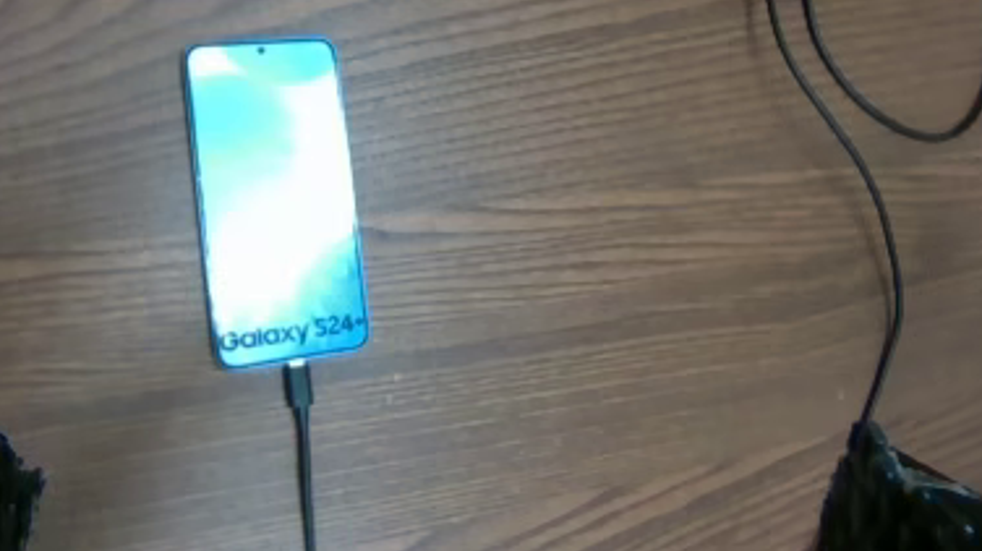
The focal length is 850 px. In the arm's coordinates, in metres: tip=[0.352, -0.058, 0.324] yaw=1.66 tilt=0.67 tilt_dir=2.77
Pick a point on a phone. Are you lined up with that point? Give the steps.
Phone: pixel (265, 87)
Where the gripper would land if lowered straight down: (204, 334)
Gap right in the image ≈ 0.023 m
Gap up in the image ≈ 0.119 m
Image right, in the arm's axes = (cos(yaw), sin(yaw)) = (cos(1.66), sin(1.66)) = (-0.089, 0.996)
Image up, in the arm's axes = (-sin(yaw), cos(yaw)) = (-0.996, -0.089)
Move = gap right × image right + gap up × image up = 0.023 × (-0.089, 0.996) + 0.119 × (-0.996, -0.089) = (-0.121, 0.012) m
Goal = tip + move = (0.352, -0.058) + (-0.121, 0.012) = (0.231, -0.046) m
Distance to move = √((-0.121)² + 0.012²) = 0.122 m
Lined up (within 0.02 m)? 0.122 ≥ 0.02, so no
